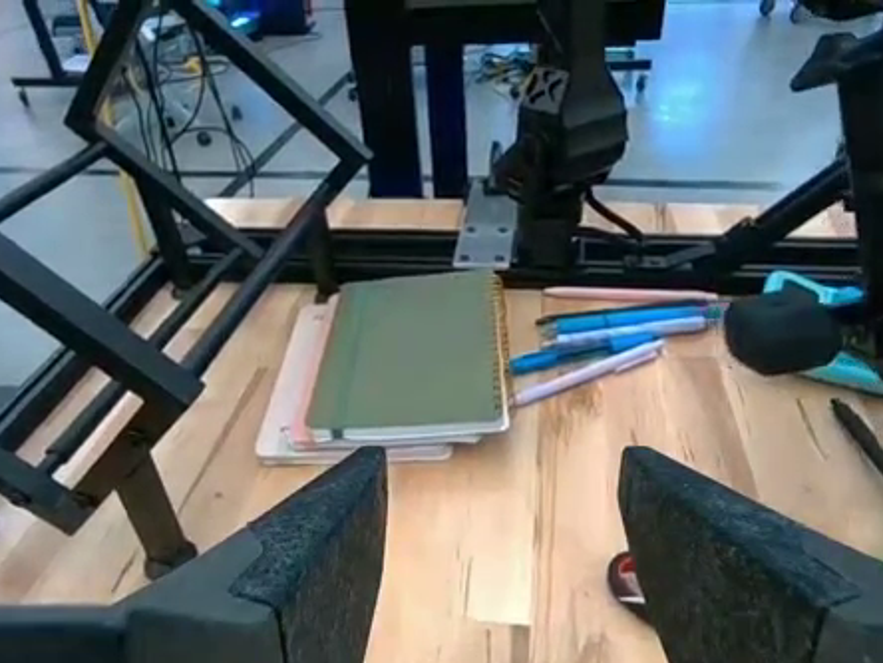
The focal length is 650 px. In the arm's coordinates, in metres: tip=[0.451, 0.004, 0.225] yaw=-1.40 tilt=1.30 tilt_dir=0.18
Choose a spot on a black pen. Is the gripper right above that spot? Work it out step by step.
Black pen: at (864, 437)
Where the gripper would land: below the picture
Offset right in the picture: about 0.247 m
Offset up in the picture: about 0.232 m
Picture right, in the arm's axes = (cos(yaw), sin(yaw)) = (cos(-1.40), sin(-1.40)) = (0.170, -0.985)
Picture up, in the arm's axes = (-sin(yaw), cos(yaw)) = (0.985, 0.170)
Move = offset right * picture right + offset up * picture up = 0.247 * (0.170, -0.985) + 0.232 * (0.985, 0.170) = (0.271, -0.204) m
Goal = tip + move = (0.451, 0.004) + (0.271, -0.204) = (0.722, -0.200) m
Distance to move = sqrt(0.271^2 + (-0.204)^2) = 0.339 m
Lined up (within 0.02 m)? 0.339 >= 0.02, so no
